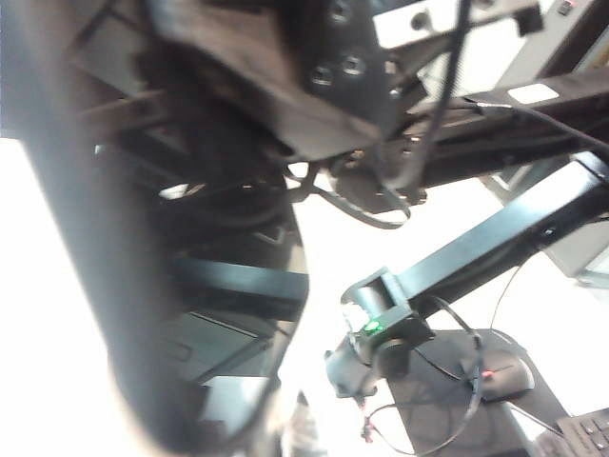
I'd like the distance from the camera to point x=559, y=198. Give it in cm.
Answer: ~40 cm
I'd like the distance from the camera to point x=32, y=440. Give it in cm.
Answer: ~32 cm
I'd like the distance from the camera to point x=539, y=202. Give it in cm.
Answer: ~41 cm
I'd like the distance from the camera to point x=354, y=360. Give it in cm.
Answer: ~46 cm
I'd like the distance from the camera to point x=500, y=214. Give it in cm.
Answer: ~42 cm
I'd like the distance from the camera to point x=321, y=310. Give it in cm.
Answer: ~57 cm
